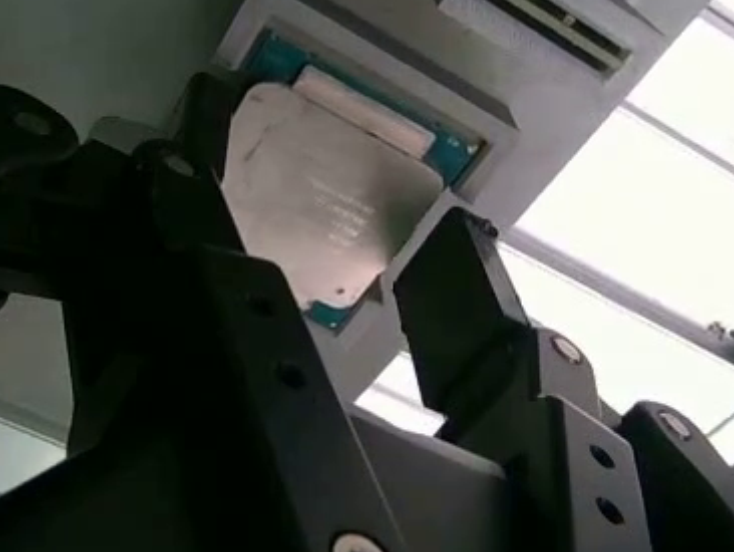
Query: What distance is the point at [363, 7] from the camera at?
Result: 14.7 centimeters
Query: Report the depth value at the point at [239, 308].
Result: 8.6 centimeters
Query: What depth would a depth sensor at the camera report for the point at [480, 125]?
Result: 15.1 centimeters
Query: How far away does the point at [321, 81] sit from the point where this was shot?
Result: 14.2 centimeters
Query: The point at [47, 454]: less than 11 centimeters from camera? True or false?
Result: false
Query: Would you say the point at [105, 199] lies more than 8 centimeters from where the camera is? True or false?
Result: true
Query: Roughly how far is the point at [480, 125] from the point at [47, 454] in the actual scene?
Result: 15.7 centimeters
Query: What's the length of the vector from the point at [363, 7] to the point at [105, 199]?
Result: 6.8 centimeters
